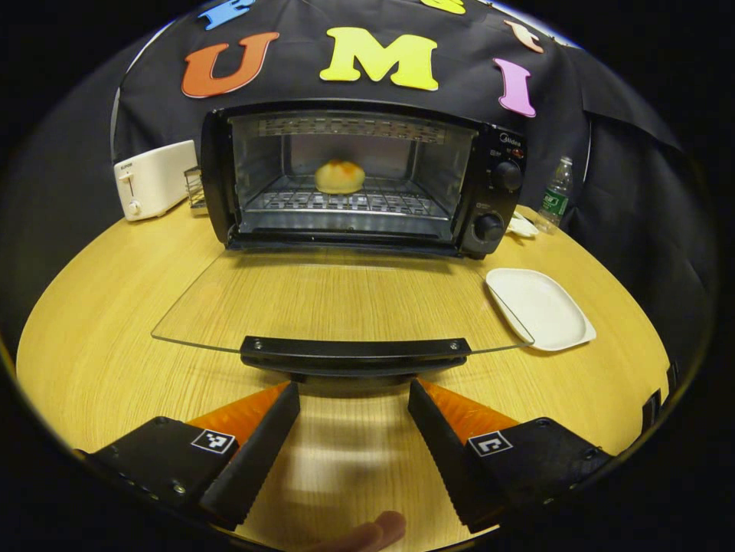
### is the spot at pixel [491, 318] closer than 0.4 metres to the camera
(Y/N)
Y

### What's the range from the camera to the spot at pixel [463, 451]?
0.064 metres

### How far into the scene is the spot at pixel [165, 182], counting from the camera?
0.310 metres

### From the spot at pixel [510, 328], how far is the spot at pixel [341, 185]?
0.260 metres

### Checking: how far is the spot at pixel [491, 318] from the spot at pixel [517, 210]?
0.481 metres

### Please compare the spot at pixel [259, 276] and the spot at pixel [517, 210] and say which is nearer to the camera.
The spot at pixel [259, 276]

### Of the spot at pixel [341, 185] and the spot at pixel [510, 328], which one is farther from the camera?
The spot at pixel [341, 185]

